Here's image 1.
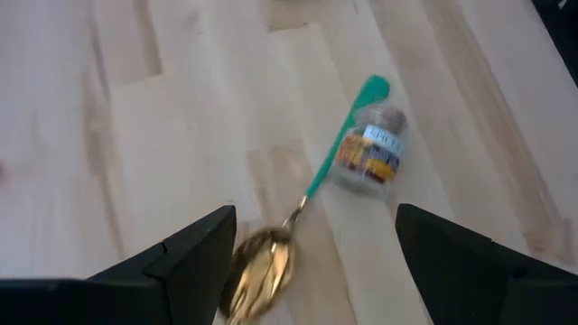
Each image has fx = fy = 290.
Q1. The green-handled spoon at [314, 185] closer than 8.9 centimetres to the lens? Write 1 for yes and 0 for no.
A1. 0

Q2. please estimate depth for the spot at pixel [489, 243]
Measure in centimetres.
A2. 7.3 centimetres.

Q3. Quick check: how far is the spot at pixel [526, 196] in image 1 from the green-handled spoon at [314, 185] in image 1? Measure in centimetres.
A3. 16.1 centimetres.

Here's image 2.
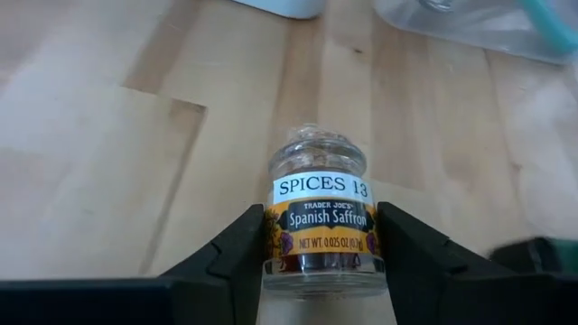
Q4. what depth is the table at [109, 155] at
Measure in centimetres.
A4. 11.7 centimetres.

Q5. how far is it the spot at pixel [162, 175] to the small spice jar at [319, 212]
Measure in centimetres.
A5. 6.8 centimetres.

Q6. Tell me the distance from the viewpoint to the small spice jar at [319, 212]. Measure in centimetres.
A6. 8.6 centimetres.

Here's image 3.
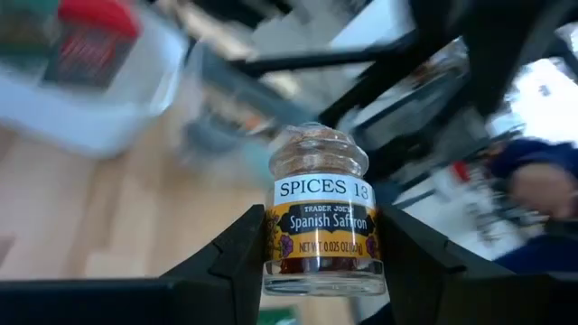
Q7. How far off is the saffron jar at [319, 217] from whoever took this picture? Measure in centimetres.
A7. 8.6 centimetres.

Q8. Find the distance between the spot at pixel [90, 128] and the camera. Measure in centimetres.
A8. 23.1 centimetres.

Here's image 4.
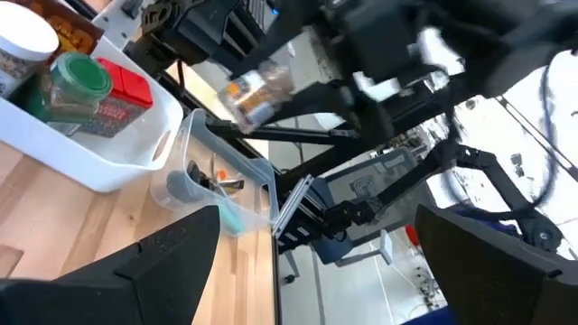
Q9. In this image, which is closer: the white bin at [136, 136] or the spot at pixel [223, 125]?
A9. The white bin at [136, 136].

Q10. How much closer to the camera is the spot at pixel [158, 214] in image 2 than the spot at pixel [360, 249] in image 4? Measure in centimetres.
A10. 169.4 centimetres.

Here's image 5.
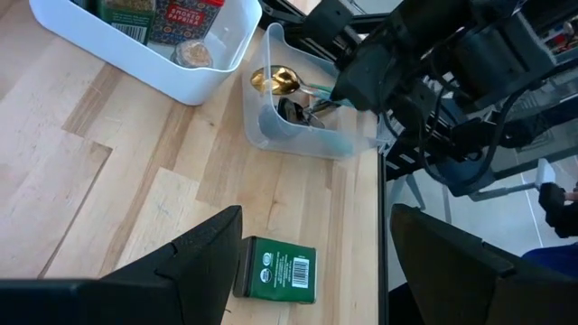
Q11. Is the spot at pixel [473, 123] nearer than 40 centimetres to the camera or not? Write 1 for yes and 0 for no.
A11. 0

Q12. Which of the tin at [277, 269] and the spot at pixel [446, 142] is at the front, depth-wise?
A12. The tin at [277, 269].

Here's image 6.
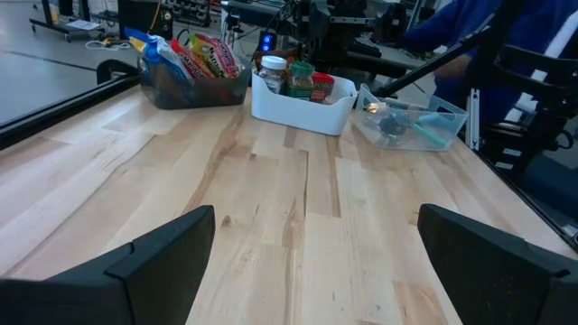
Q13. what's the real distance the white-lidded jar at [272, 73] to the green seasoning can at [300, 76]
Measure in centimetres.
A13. 5.1 centimetres.

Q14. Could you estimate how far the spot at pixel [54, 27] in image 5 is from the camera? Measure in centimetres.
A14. 27.4 centimetres.

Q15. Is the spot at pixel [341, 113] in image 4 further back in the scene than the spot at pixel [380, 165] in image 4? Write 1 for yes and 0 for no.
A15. 0

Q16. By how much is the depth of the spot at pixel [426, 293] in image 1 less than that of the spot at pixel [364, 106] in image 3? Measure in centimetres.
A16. 43.5 centimetres.

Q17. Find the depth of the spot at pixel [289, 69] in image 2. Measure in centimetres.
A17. 15.7 centimetres.

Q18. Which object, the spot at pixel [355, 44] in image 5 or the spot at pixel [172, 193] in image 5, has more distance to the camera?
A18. The spot at pixel [355, 44] in image 5.

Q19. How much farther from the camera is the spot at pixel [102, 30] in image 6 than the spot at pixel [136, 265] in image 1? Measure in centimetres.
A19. 350.5 centimetres.

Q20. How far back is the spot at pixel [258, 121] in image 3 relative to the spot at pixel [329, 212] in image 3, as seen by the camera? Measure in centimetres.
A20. 37.1 centimetres.

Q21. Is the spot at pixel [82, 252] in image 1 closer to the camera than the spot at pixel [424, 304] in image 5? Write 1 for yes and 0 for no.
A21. 0

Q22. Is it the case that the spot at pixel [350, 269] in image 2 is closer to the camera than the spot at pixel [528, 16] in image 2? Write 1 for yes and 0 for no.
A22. 1

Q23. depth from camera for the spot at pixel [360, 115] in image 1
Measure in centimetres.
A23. 20.7 centimetres.

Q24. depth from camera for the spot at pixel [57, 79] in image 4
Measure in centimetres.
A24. 24.1 centimetres.

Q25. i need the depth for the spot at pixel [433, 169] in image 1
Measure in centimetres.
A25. 21.9 centimetres.

